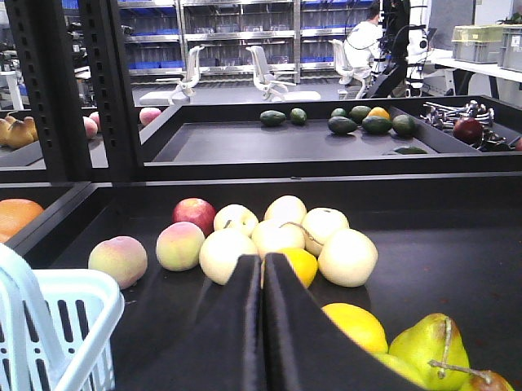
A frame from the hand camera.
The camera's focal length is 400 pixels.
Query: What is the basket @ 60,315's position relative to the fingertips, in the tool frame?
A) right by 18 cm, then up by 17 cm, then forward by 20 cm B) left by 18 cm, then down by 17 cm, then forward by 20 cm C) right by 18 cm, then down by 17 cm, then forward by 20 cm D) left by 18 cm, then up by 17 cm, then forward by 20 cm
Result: B
